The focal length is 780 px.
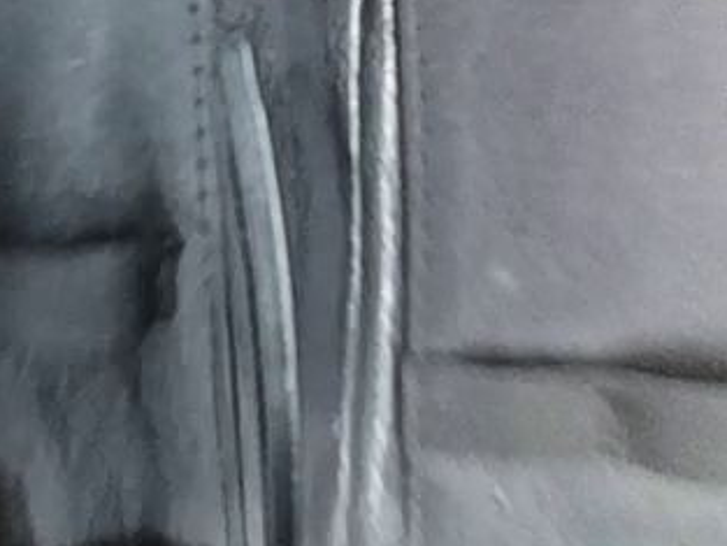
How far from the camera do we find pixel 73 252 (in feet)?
0.397

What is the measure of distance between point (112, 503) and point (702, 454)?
0.107 meters

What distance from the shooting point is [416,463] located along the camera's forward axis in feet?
0.463

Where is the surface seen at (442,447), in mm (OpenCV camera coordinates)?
(15, 31, 140)

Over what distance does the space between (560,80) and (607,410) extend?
0.056 m

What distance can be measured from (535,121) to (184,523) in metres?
0.097

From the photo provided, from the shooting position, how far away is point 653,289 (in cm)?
12.6

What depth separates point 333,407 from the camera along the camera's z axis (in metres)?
0.139

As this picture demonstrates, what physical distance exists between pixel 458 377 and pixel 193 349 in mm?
46

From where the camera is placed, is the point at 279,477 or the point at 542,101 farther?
the point at 279,477

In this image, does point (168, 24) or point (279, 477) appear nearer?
point (168, 24)

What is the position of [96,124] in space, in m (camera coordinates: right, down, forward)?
(-0.044, -0.024, 0.122)

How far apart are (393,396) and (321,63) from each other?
5.9 cm

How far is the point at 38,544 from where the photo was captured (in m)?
0.137

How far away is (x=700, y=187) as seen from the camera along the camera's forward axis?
12.0 cm

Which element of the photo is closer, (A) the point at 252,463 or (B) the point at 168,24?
(B) the point at 168,24

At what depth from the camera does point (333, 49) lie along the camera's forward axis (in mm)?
124

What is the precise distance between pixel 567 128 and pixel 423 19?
0.096 feet

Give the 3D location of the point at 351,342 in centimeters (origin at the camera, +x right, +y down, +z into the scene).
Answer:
(-0.2, 1.2, 13.6)

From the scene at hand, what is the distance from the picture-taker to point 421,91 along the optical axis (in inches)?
4.95

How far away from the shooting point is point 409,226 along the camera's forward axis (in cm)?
13.1
